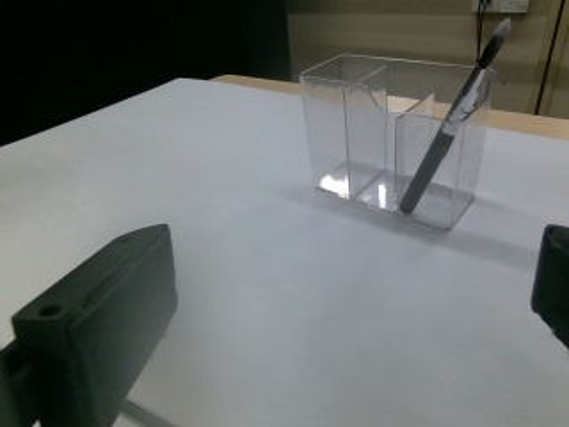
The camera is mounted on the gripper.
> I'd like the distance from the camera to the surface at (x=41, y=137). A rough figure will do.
about 22 inches
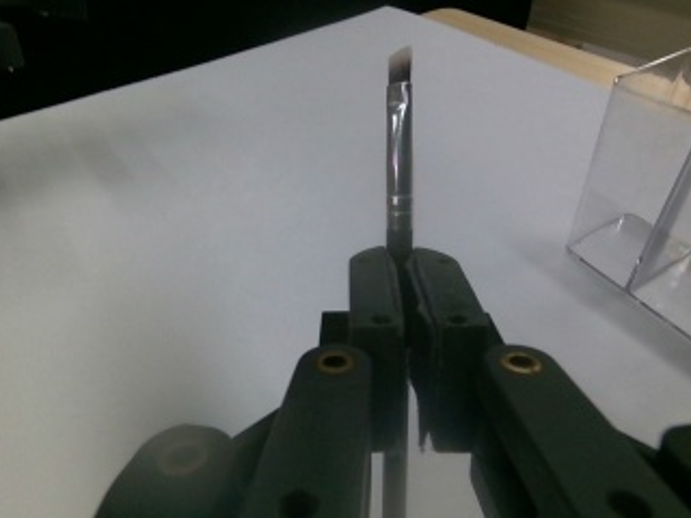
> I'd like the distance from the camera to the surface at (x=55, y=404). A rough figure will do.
about 9 inches
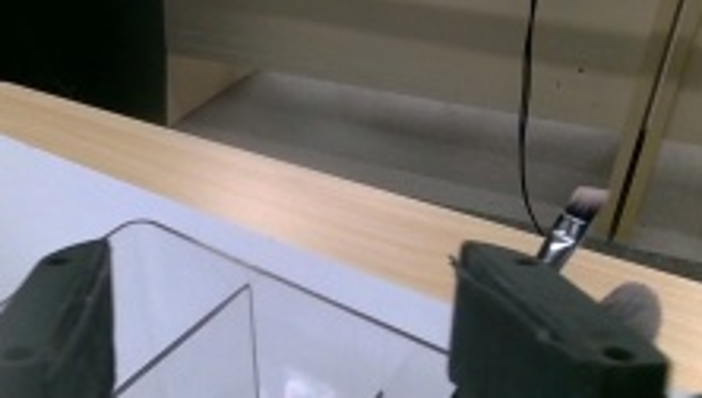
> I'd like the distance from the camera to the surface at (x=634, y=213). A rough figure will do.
about 59 inches
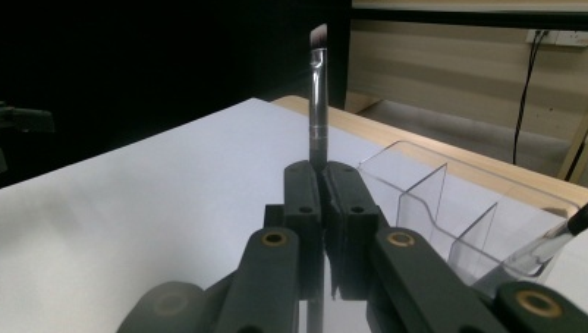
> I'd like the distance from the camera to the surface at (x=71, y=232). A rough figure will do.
about 14 inches
